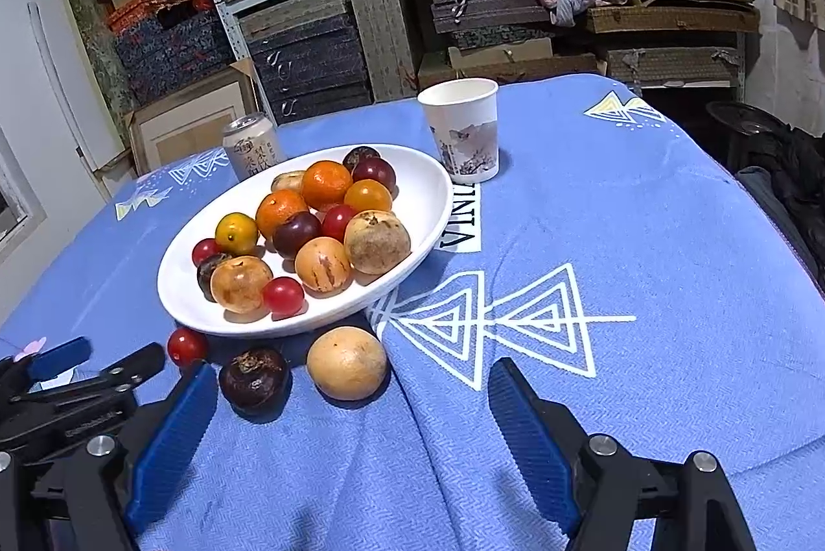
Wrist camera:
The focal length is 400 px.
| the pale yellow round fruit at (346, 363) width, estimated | 0.040 m. |
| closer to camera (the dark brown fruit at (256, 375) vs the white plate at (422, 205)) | The dark brown fruit. |
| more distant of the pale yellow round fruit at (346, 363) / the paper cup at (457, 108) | The paper cup. |
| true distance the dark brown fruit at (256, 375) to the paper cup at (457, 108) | 0.250 m. |
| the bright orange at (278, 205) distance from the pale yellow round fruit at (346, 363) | 0.167 m. |
